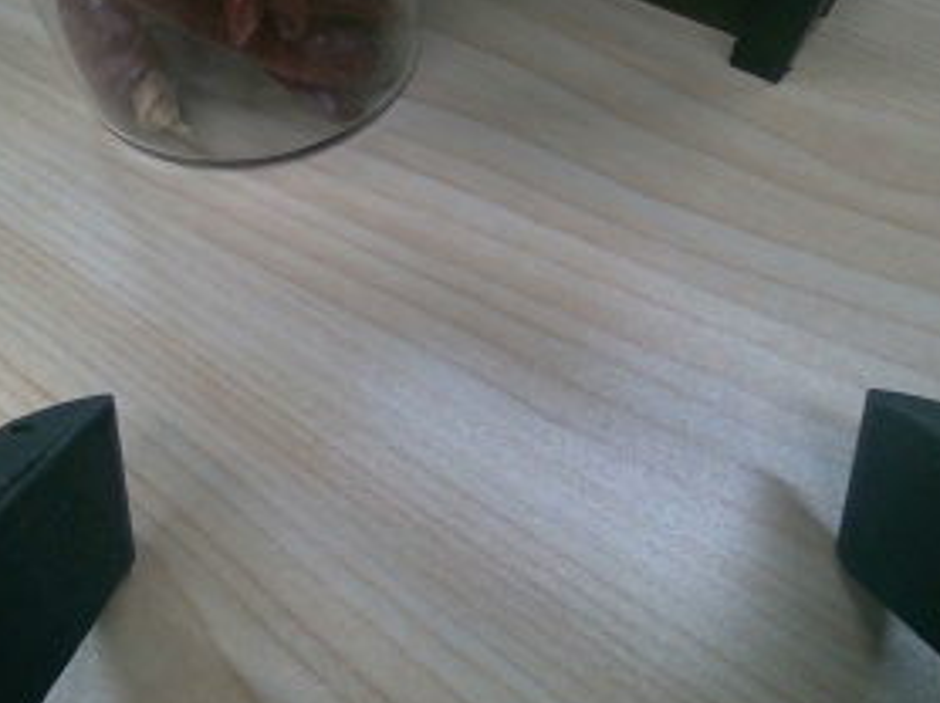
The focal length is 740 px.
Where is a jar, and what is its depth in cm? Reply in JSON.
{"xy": [241, 59], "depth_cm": 10.9}
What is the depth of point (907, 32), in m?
0.140
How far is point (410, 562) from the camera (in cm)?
9.5
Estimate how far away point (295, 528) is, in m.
0.097
